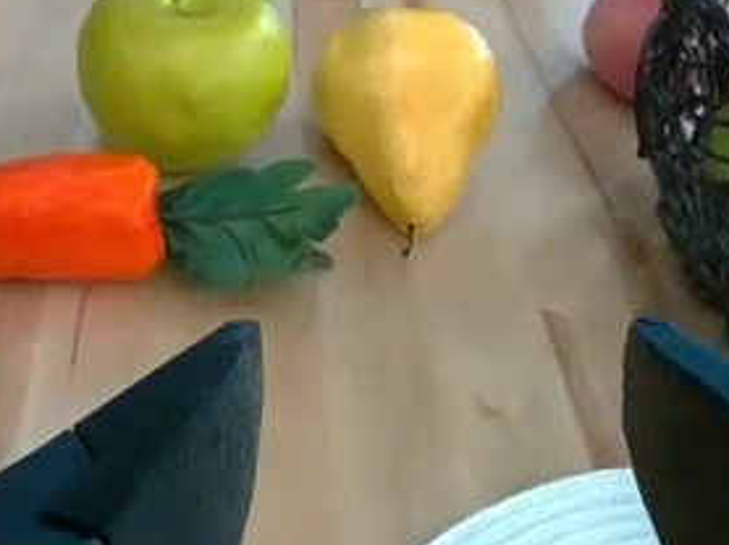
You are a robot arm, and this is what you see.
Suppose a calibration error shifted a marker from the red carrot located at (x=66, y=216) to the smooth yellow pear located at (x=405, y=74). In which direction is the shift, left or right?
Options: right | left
right
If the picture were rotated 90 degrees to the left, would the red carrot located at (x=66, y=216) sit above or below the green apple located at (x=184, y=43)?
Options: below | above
below
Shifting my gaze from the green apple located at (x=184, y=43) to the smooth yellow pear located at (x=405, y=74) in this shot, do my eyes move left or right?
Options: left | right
right
